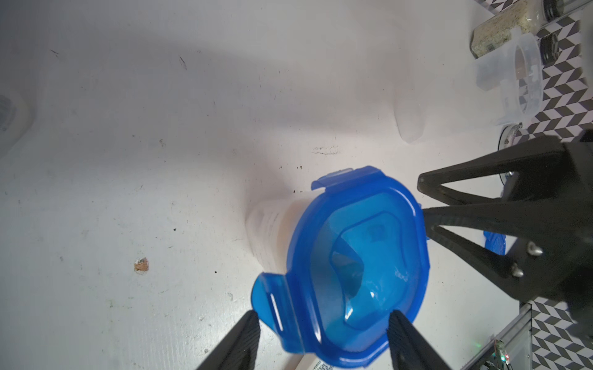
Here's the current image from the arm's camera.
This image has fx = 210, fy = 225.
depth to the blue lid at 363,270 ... 0.105 m
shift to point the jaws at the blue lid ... right by 0.024 m, up by 0.010 m
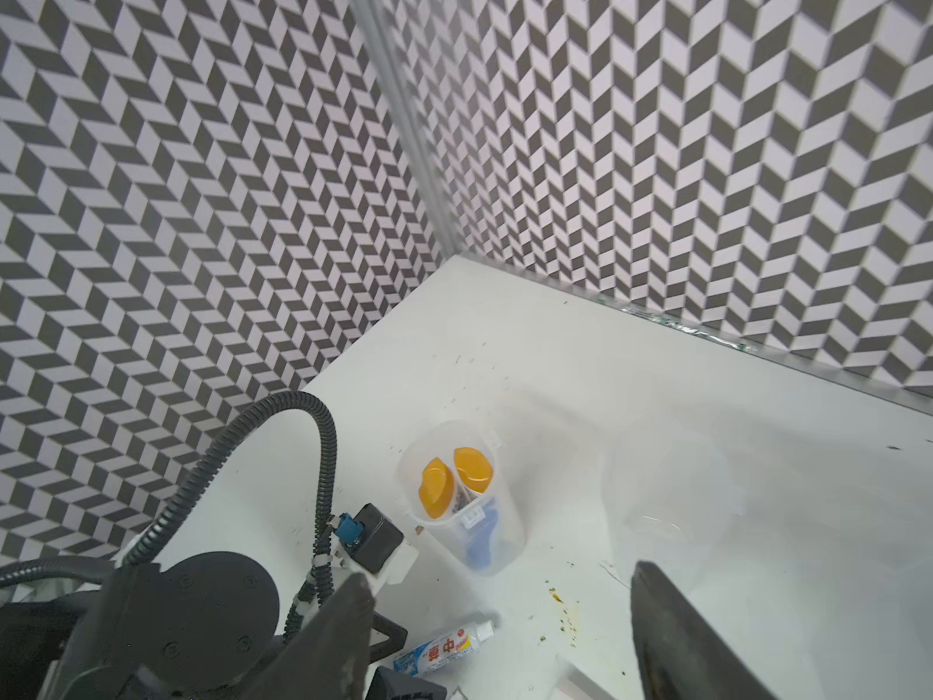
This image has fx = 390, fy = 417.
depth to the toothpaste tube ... 0.337 m
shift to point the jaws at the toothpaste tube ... left by 0.042 m, down by 0.271 m
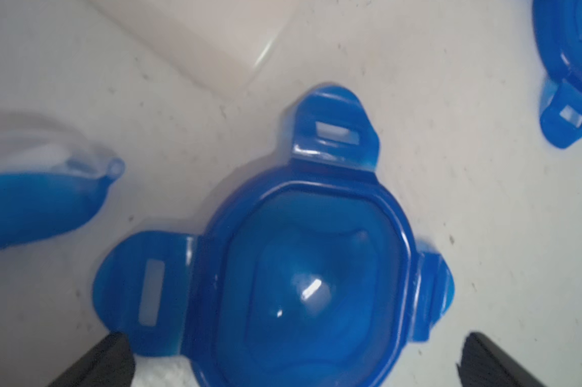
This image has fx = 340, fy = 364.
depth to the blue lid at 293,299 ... 0.114 m
